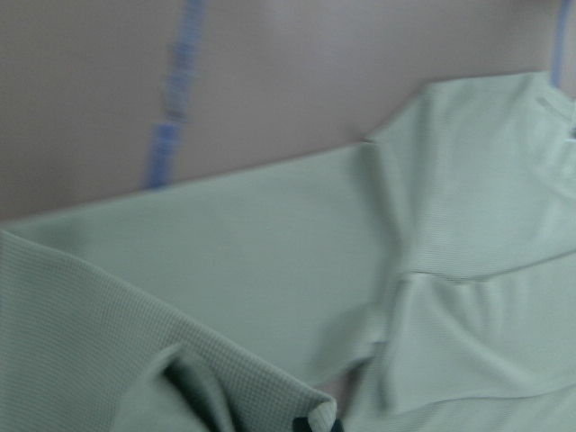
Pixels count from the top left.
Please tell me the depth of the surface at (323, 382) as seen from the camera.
Estimated at 295 millimetres.
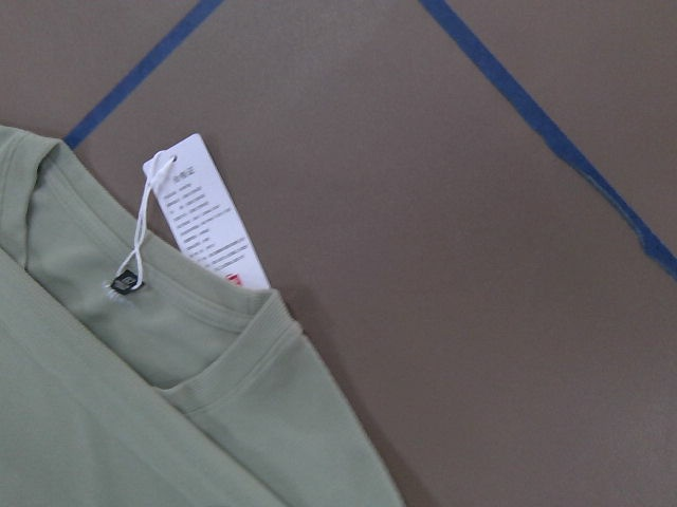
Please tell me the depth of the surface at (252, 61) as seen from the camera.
Estimated at 278 millimetres.
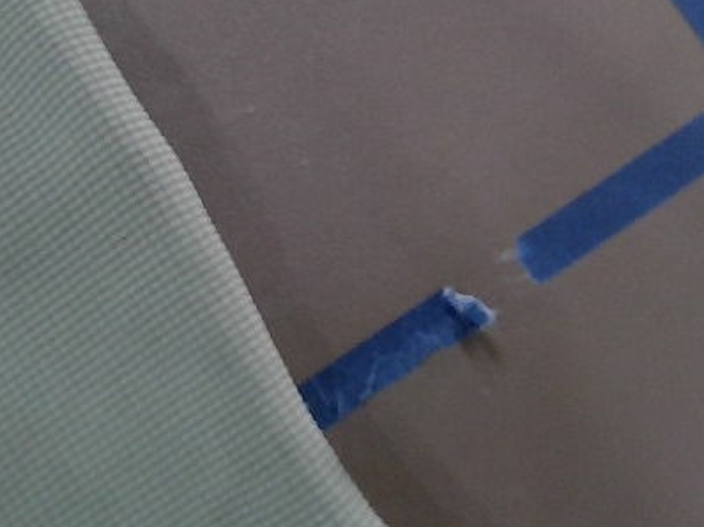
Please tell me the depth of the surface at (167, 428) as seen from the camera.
Estimated at 148 millimetres.
